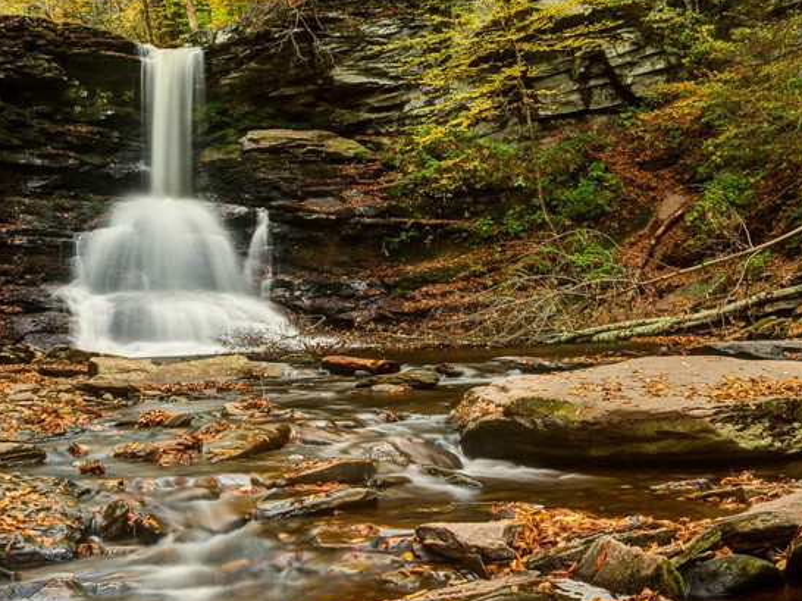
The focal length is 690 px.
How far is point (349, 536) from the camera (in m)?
3.89
